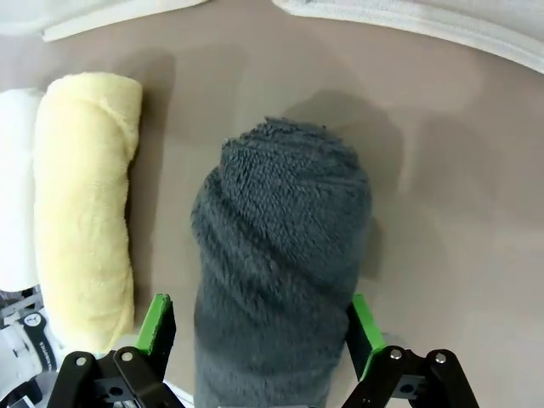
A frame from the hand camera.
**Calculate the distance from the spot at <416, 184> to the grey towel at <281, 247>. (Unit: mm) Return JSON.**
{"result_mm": 82}

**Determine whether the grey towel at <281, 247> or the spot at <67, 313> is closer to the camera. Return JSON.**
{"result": "grey towel at <281, 247>"}

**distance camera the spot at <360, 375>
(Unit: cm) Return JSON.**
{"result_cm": 9.8}

